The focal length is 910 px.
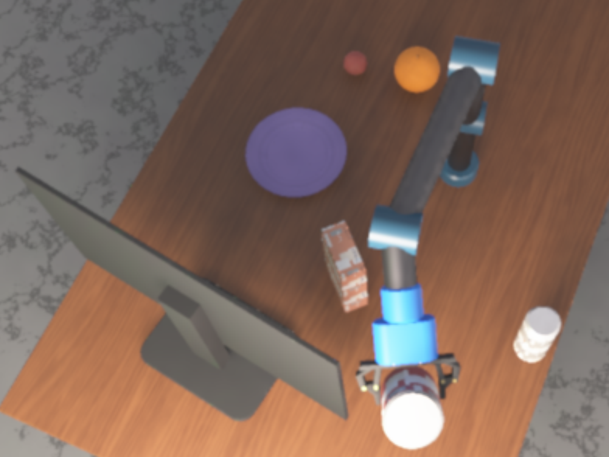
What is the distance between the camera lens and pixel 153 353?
1.510 m

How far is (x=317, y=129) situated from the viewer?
1.654 metres

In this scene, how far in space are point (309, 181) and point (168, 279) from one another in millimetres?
448

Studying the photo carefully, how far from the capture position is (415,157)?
1.121 meters

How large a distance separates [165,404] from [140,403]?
4.0 cm

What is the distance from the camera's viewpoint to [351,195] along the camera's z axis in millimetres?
1606

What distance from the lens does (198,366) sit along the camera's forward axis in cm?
149.5

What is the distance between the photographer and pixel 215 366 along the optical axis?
1.488 m

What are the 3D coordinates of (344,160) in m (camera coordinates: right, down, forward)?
(0.070, -0.120, 1.615)

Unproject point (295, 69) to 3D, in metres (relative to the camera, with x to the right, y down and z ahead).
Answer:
(-0.016, -0.301, 1.719)

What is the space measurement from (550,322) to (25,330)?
133.5cm

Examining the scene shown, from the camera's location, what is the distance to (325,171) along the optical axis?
1.617 m

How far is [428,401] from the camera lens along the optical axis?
1.097 metres

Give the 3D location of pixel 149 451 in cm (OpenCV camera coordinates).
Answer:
(-24.0, 34.8, 145.7)

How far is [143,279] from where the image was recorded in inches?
53.25

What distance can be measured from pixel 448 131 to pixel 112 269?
1.991ft

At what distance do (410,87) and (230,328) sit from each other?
610mm
